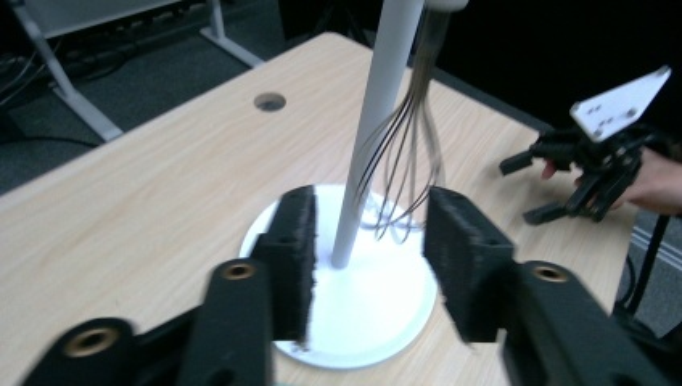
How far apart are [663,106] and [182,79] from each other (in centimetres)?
190.3

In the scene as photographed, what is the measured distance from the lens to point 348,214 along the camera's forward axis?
293 mm

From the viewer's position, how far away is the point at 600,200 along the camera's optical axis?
364 mm

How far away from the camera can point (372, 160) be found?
24.6 cm

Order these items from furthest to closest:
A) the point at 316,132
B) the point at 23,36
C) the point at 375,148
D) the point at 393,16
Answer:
the point at 23,36
the point at 316,132
the point at 375,148
the point at 393,16

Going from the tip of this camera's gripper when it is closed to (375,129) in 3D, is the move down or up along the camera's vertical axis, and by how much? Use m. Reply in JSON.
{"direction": "up", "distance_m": 0.049}

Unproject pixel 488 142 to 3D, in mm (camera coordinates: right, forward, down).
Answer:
(225, 533, -78)

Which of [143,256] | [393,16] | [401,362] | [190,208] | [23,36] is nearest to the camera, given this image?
[393,16]

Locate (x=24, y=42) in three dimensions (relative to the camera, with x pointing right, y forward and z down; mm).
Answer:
(-1444, 1586, -688)

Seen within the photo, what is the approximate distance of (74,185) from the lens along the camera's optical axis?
41.3cm

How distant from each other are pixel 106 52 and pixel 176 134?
5.638 feet

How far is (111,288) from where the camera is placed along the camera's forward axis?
341 mm

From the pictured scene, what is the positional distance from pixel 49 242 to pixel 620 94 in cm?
60.0

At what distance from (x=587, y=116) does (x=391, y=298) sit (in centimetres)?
26.9

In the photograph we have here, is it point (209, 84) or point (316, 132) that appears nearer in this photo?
point (316, 132)

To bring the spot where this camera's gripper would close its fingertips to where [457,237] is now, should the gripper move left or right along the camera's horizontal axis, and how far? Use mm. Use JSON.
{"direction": "right", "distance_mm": 18}

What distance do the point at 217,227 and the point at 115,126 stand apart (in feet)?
4.202

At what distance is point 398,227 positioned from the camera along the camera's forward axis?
40.6 cm

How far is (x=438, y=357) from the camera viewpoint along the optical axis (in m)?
0.331

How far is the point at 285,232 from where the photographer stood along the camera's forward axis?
0.079 meters

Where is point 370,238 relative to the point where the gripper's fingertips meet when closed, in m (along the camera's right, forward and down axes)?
(0.024, 0.281, 0.044)

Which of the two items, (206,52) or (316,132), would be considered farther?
(206,52)

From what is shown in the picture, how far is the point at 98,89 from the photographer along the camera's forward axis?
1577 mm

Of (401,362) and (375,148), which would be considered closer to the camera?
(375,148)

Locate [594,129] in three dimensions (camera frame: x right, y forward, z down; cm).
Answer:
(25.1, 34.3, -6.3)

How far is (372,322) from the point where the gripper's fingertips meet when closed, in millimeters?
252

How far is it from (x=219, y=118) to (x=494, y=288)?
19.65 inches
